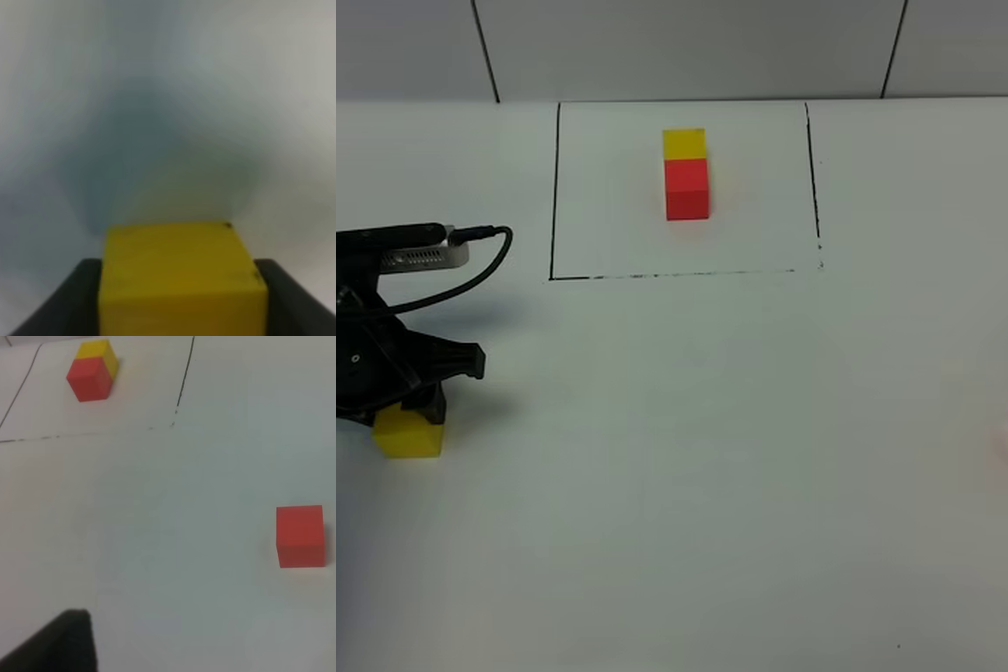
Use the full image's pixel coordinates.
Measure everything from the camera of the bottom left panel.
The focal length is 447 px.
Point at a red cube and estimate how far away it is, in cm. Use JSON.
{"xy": [301, 535], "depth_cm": 37.3}
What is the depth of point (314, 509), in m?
0.387
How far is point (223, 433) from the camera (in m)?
0.515
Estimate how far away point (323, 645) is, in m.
0.348
